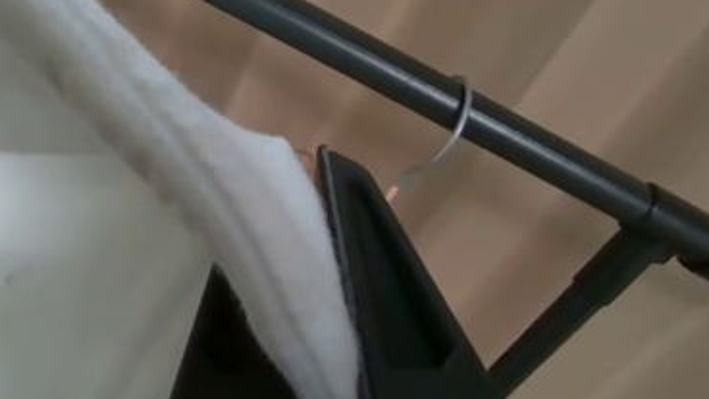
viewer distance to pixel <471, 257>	651 millimeters.
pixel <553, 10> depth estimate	535 millimeters.
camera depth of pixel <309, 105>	586 millimeters.
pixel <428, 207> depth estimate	630 millimeters.
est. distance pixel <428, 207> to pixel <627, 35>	222 millimeters.
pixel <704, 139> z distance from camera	577 millimeters.
